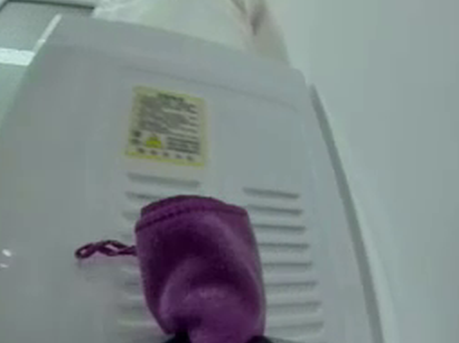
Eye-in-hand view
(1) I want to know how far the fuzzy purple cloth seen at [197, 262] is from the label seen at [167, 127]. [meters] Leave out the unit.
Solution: 0.121
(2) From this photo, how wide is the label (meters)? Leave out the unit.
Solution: 0.058
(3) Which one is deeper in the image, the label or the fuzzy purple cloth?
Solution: label
